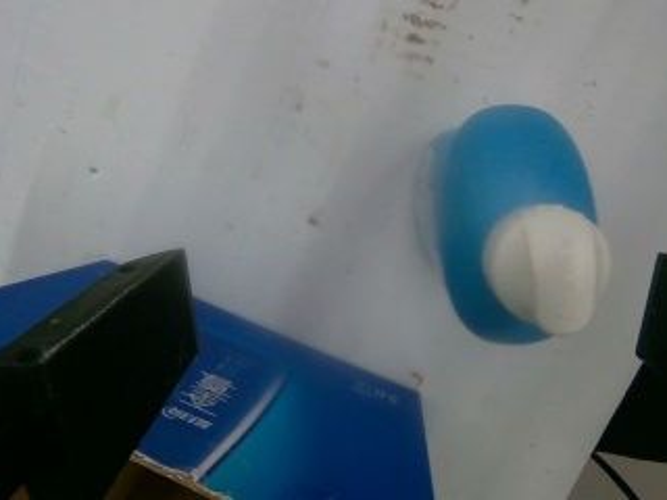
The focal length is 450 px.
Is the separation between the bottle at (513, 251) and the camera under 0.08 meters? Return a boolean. False
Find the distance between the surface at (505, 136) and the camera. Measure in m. 0.147 meters.
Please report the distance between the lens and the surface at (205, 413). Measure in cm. 21.2 centimeters.
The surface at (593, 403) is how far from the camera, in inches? 12.3 inches.
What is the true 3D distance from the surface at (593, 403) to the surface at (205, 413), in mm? 270 millimeters.
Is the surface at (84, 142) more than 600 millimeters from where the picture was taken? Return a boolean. False
